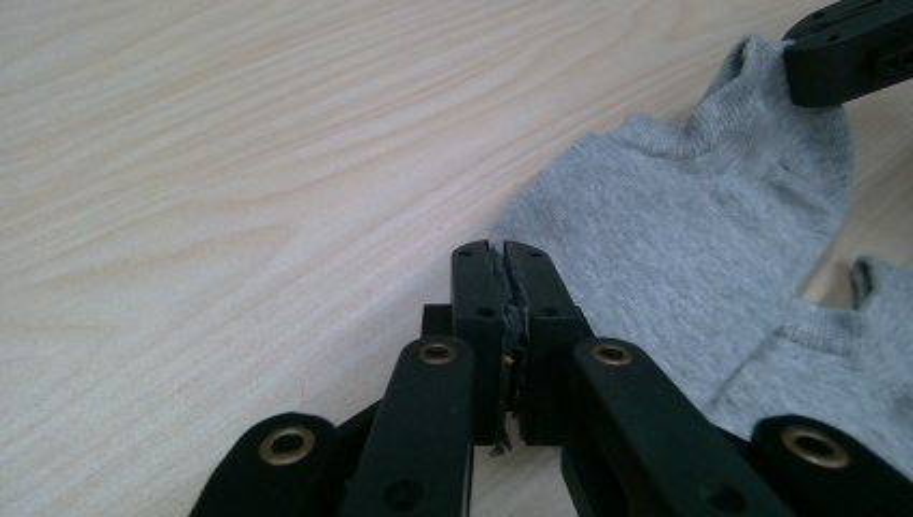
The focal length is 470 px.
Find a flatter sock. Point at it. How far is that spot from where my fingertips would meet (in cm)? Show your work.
Where the fingertips would meet: at (496, 289), depth ≈ 11.4 cm
Flatter sock: at (683, 218), depth ≈ 15.7 cm
Ahead = object depth - fingertip depth = 15.7 - 11.4 = 4.3 cm
Right of the fingertips ≈ 6.7 cm
Down from the fingertips ≈ -2.1 cm
Total distance = √(ahead² + right² + down²) = √(4.3² + 6.7² + (-2.1)²) = 8.2 cm
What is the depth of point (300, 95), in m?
0.182
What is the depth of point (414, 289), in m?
0.145
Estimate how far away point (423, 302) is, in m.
0.143
